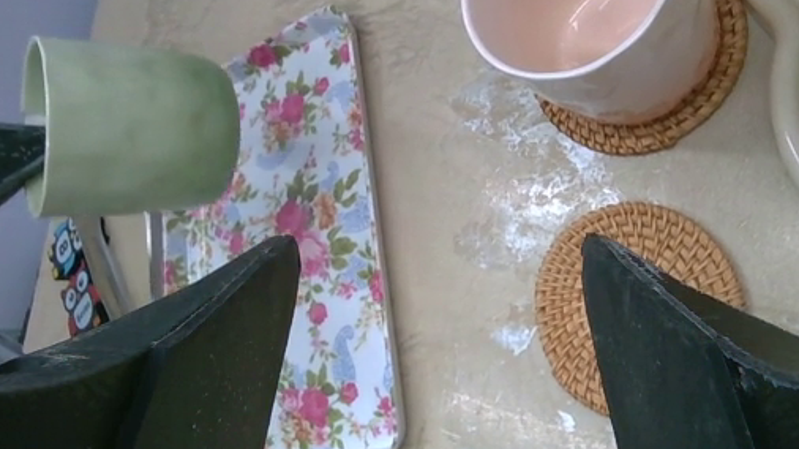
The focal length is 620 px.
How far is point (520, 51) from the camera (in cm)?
28.0
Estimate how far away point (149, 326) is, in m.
0.090
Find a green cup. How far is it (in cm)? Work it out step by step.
Pixel: (139, 119)
Edge pixels: (45, 126), (239, 126)
Apparent size = 239 − 45 = 194 px
True size ≈ 8.7 cm
Depth = focal length × true size ÷ apparent size = 620 × 8.7 ÷ 194 = 27.8 cm
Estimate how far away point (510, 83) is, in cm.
35.0
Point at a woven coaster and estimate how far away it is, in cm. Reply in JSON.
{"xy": [670, 241], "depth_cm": 28.2}
